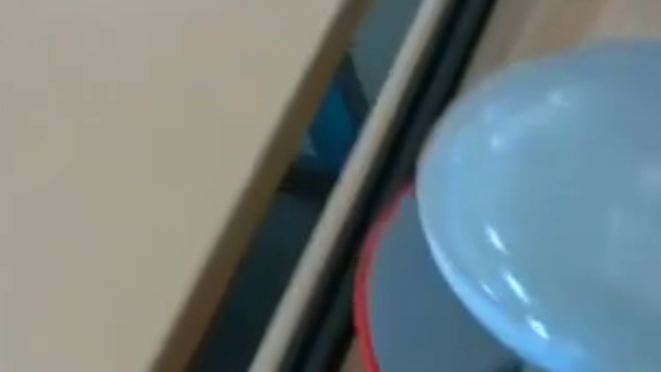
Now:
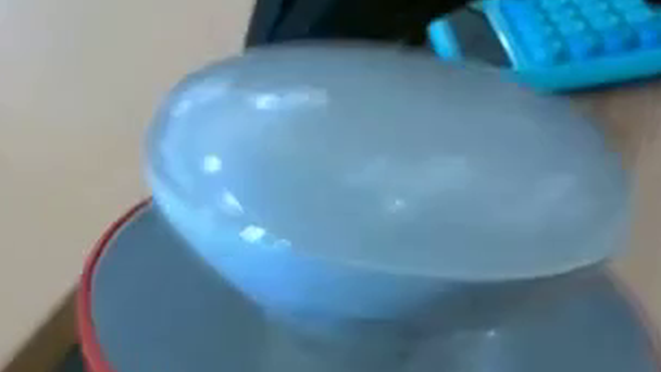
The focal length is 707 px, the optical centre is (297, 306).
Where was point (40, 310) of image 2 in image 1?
[216, 228]
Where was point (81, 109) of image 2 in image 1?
out of view
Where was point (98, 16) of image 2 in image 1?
out of view
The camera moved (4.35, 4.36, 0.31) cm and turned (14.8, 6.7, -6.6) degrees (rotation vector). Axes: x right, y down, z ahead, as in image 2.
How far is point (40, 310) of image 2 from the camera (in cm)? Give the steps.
In image 1: (216, 228)
Lens distortion: small
Corrected for the turn = (216, 228) rotated by (-14.8, -6.7, 6.6) degrees = (129, 398)
Shift in x = 129 - 40 = 89 px
Pixels from centre = 129 - 297 = -168 px
Depth = (focal length * move right - pixels from centre * move ahead) / shift = (707 * 4.35 - (-168) * 0.31) / 89 = (3075.45 - (-52.08)) / 89 = 3127.53 / 89 = 35.1 cm
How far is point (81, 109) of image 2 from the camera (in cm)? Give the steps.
In image 1: out of view, so can't triangulate
Depth by eye: about 48.9 cm
